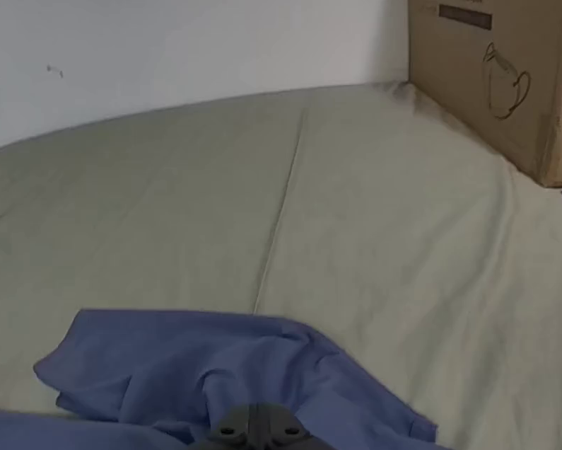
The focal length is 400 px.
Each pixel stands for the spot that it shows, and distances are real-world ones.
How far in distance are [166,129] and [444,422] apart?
2.472 ft

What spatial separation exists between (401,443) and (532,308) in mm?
199

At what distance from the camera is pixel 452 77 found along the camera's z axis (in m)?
0.765

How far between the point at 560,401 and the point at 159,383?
31.5 centimetres

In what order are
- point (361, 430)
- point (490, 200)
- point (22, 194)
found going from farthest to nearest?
point (22, 194), point (490, 200), point (361, 430)

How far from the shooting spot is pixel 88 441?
226 millimetres

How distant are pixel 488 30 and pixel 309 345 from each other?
24.39 inches

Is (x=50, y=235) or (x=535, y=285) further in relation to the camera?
(x=50, y=235)

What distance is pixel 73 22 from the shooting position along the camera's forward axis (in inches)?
33.13

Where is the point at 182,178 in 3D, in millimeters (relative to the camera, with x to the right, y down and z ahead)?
(-153, -73, 609)

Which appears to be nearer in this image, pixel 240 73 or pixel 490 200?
pixel 490 200

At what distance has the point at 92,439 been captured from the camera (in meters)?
0.229

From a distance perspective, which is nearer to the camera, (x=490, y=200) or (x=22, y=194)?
(x=490, y=200)

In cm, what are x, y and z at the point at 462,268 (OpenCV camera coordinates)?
(18.6, 4.3, 38.4)

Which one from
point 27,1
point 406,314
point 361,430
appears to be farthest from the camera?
point 27,1

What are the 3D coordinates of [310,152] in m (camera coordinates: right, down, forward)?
(0.048, -0.117, 0.643)

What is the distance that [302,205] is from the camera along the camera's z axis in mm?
508

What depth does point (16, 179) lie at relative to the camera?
0.713 metres

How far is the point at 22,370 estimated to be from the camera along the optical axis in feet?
1.018

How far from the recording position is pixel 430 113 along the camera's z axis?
2.550ft

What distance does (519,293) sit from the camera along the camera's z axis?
13.62 inches

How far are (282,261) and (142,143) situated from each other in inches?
19.27

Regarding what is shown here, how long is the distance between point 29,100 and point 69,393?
3.150 ft
